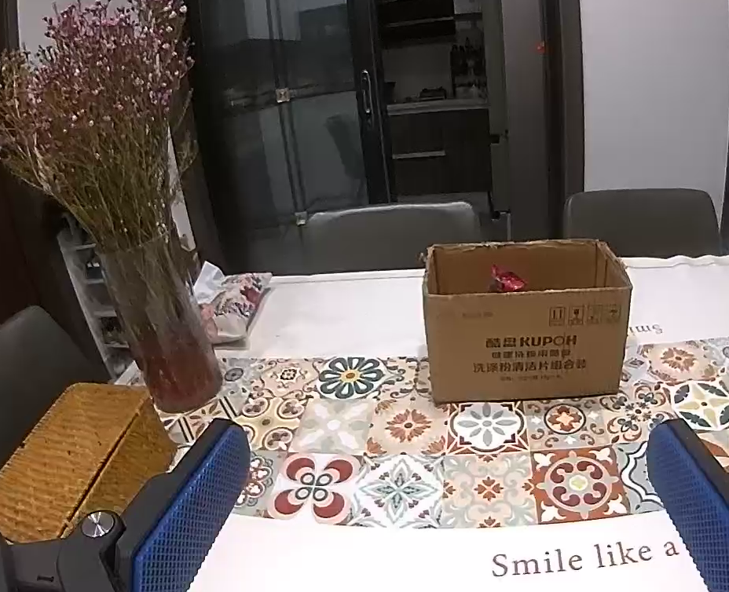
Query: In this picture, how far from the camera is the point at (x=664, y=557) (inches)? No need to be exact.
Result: 13
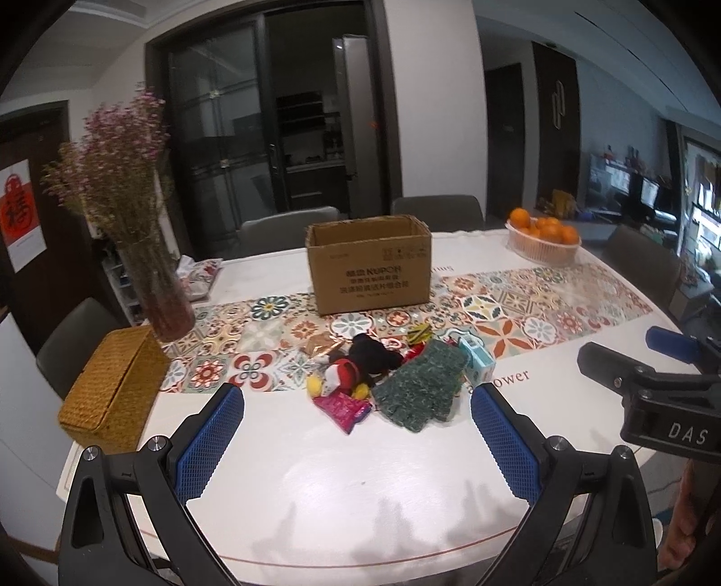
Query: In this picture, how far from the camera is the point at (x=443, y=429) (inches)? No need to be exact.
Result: 13
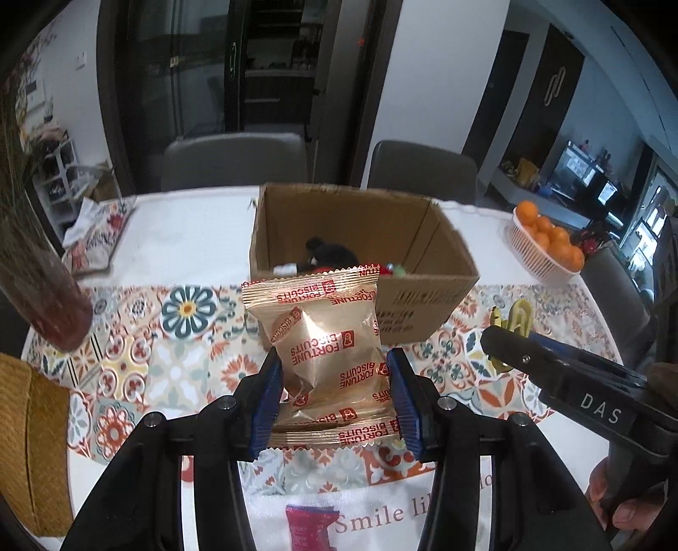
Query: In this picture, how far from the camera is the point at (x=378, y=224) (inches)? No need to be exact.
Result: 14
